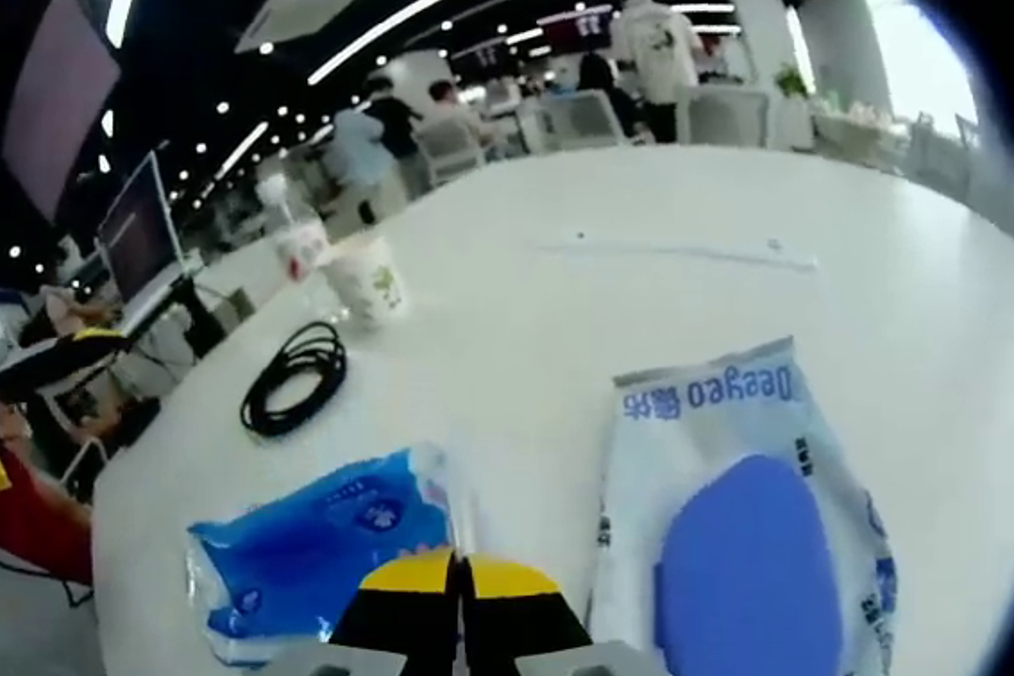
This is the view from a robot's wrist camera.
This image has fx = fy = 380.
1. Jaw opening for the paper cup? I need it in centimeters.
5.7 cm
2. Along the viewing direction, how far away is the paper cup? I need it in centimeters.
30.2 cm
